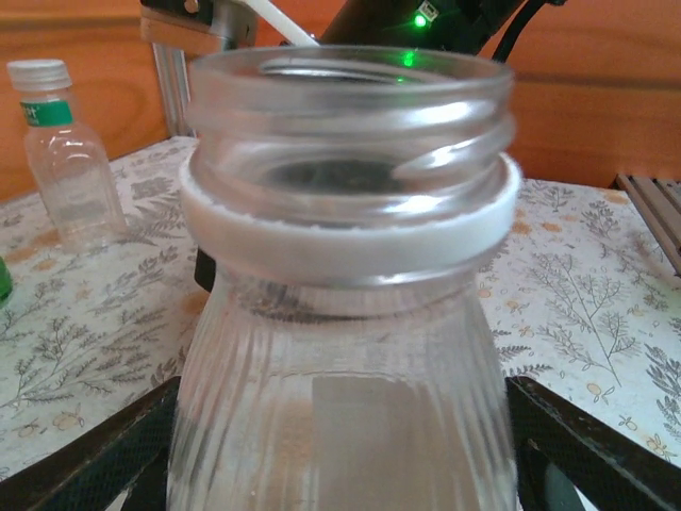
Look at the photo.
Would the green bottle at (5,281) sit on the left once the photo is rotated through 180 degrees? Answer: no
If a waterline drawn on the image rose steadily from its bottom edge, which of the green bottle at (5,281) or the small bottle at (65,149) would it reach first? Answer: the green bottle
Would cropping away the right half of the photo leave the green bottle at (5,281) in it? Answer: yes
